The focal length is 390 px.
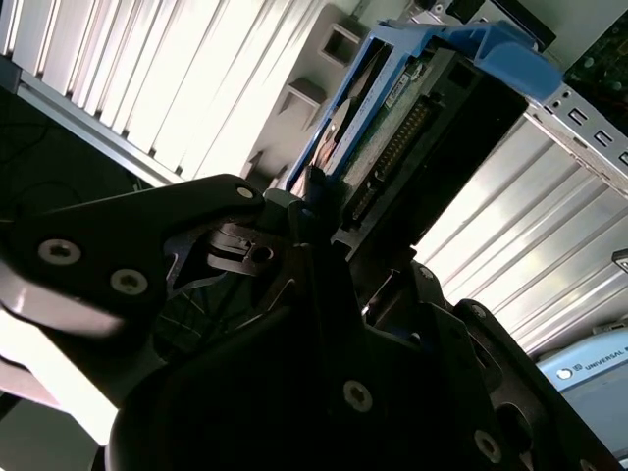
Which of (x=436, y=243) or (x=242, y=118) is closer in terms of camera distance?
(x=242, y=118)

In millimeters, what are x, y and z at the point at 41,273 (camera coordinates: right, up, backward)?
(-45, -7, -64)

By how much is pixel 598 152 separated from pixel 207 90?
37.8 centimetres

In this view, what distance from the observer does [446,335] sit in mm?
94

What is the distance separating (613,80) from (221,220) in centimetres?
41.6

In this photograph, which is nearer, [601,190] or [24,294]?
[24,294]

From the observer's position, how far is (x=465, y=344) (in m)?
0.094

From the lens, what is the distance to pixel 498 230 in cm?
46.0

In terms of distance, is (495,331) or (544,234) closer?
(495,331)

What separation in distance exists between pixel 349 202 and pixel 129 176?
1.536m

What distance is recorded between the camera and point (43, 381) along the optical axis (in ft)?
0.237

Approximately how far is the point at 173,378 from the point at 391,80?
122 millimetres

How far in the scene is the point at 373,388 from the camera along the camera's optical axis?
0.071 m

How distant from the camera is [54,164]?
1.498 metres

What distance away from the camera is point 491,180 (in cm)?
43.4

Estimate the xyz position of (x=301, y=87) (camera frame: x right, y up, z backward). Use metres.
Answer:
(-0.011, 0.146, -0.389)

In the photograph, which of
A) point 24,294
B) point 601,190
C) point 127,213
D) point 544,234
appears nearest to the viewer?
point 24,294

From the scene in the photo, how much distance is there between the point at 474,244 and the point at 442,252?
0.039m

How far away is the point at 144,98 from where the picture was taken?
0.460 metres

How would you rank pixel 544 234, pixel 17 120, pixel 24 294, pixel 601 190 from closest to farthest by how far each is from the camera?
pixel 24 294
pixel 601 190
pixel 544 234
pixel 17 120

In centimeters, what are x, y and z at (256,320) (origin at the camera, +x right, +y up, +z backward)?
(-1.2, -1.9, -8.4)

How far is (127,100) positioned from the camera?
1.527 feet
